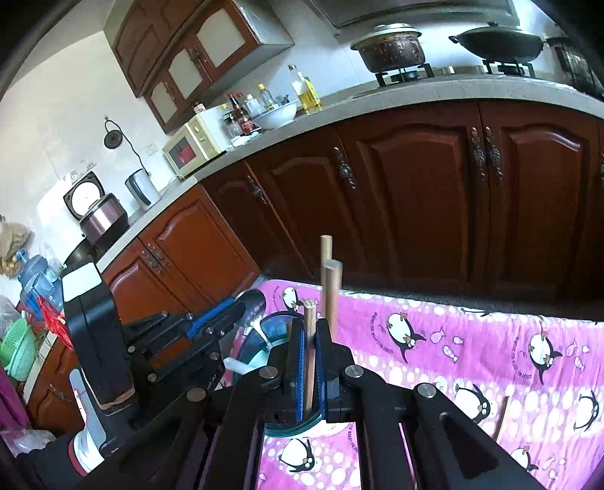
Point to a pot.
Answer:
[391, 47]

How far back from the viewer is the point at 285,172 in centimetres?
77.2

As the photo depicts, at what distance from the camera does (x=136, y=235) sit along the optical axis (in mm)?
822

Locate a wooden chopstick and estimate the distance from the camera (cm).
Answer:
(310,339), 11.0 cm

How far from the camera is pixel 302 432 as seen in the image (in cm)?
16.5

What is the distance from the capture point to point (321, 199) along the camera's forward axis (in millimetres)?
795

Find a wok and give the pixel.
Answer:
(498, 40)

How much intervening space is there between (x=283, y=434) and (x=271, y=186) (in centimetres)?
83.7

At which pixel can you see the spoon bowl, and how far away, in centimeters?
(253, 302), 22.4 centimeters

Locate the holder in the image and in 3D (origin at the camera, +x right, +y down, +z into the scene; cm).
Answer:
[261, 339], at (-4.8, 8.0, 24.9)

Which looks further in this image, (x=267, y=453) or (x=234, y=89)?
(x=234, y=89)

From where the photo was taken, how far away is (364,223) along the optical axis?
2.555 feet

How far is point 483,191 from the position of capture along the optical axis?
46.3 centimetres

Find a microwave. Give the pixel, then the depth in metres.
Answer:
(193, 145), 1.100 metres

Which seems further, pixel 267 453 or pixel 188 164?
pixel 188 164

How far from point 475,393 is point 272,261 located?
1167 mm

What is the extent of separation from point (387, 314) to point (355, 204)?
0.533m

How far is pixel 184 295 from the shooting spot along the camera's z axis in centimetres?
105.0

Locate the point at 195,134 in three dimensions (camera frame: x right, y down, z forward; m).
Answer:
(-0.610, -0.747, 1.043)

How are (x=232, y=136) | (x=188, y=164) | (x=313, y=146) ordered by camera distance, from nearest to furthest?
(x=313, y=146), (x=232, y=136), (x=188, y=164)

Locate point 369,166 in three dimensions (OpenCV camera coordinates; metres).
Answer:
(0.187, -0.293, 0.611)

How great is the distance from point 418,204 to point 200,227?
0.985 m

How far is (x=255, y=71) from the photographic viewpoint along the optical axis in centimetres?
96.8
